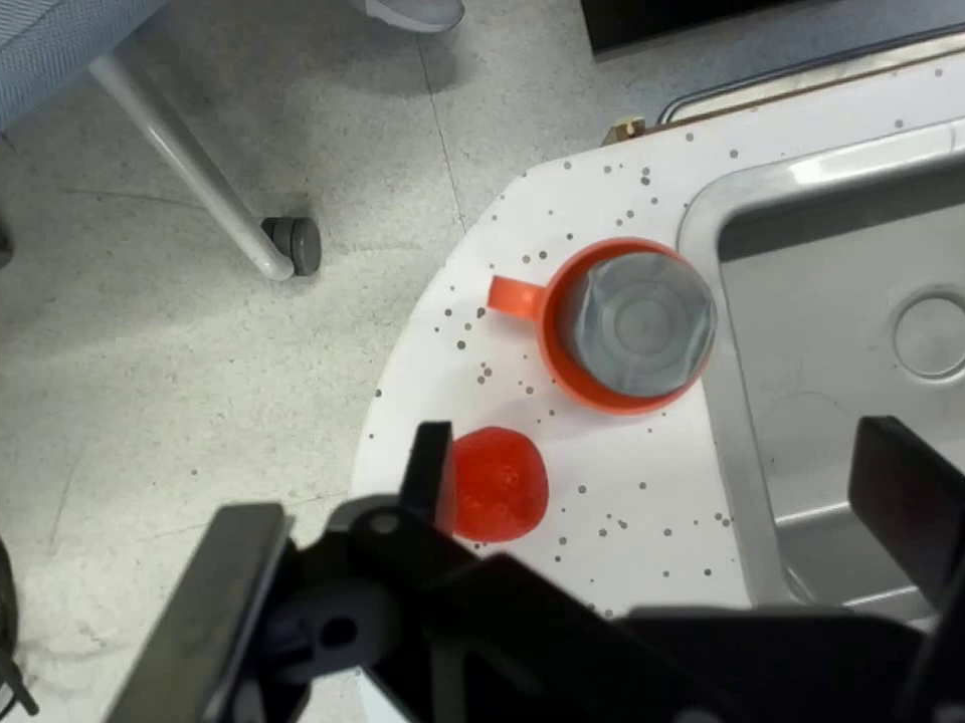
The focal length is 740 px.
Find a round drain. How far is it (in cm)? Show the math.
Position in the image: (937, 324)
Edges: (916, 374), (953, 301)
Size in the image = sqrt((953 - 916)^2 + (374 - 301)^2) = 82 px
True size ≈ 3.8 cm
Distance = focal length * true size / size in the image = 740 * 3.8 / 82 = 34.3 cm
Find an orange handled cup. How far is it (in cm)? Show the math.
Position in the image: (619, 312)
Edges: (567, 261), (684, 391)
Size in the image = sqrt((684 - 567)^2 + (391 - 261)^2) = 175 px
True size ≈ 5.6 cm
Distance = focal length * true size / size in the image = 740 * 5.6 / 175 = 23.7 cm
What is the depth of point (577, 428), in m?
0.285
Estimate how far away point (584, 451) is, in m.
0.286
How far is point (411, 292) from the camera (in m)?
0.838
